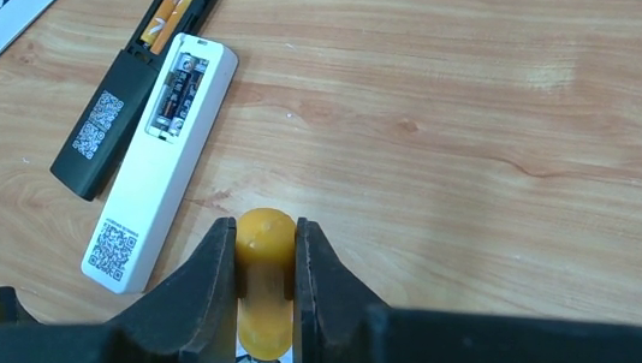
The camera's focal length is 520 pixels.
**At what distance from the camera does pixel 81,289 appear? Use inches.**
From the viewpoint of this photo, pixel 81,289 is 11.9 in away.

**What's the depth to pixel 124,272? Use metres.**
Pixel 124,272 sits 0.270 m from the camera.

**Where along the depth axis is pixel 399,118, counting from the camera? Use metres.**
The distance between the lens and pixel 399,118 is 0.263 m.

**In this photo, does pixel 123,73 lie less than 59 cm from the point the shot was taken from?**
Yes

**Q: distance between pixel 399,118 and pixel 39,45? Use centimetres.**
Pixel 399,118 and pixel 39,45 sit about 26.3 cm from each other.

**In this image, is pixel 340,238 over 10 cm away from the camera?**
Yes

